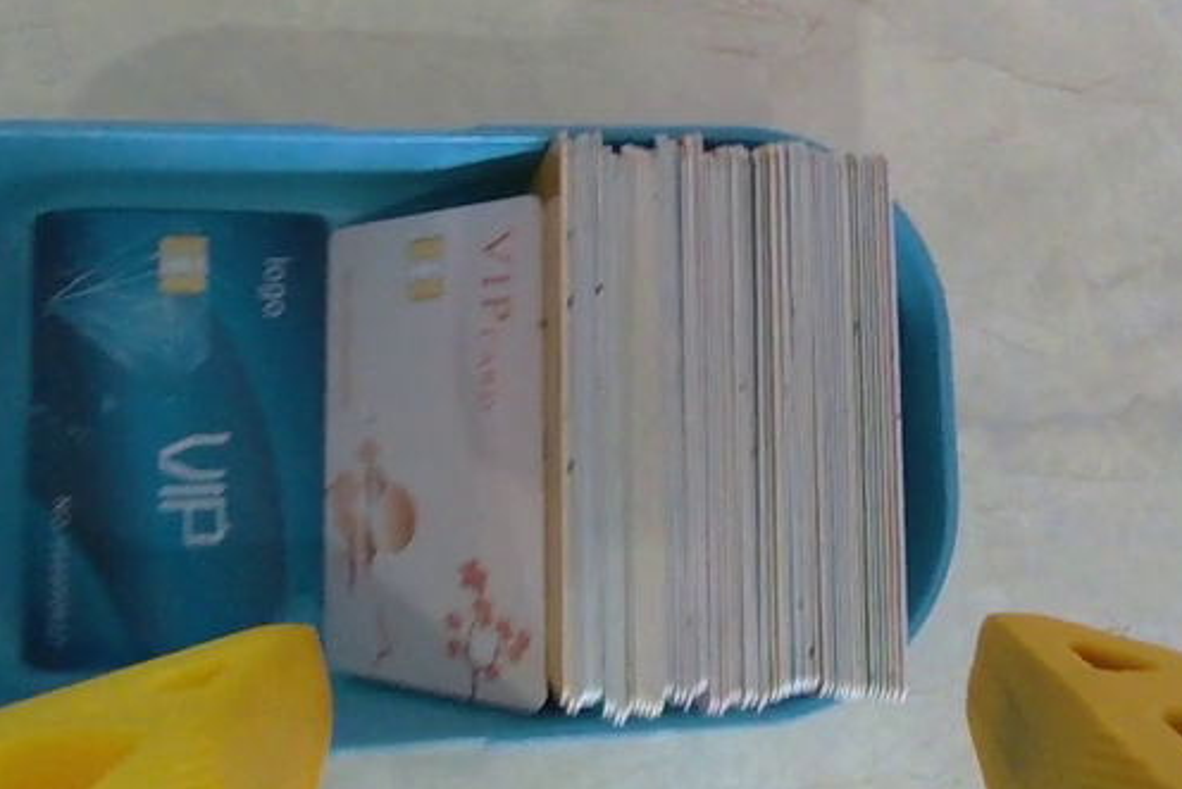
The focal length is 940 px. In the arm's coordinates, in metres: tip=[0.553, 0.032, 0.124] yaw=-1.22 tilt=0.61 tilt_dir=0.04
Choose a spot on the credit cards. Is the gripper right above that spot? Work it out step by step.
Credit cards: pixel (728, 425)
Going straight down, the gripper lands at: (583, 600)
Error right in the image ≈ 0.022 m
Error up in the image ≈ 0.025 m
Image right, in the arm's axes = (cos(yaw), sin(yaw)) = (cos(-1.22), sin(-1.22)) = (0.344, -0.939)
Image up, in the arm's axes = (-sin(yaw), cos(yaw)) = (0.939, 0.344)
Move = error right × image right + error up × image up = 0.022 × (0.344, -0.939) + 0.025 × (0.939, 0.344) = (0.031, -0.012) m
Goal = tip + move = (0.553, 0.032) + (0.031, -0.012) = (0.584, 0.020) m
Distance to move = √(0.031² + (-0.012)²) = 0.033 m
Lined up (within 0.02 m)? 0.033 ≥ 0.02, so no
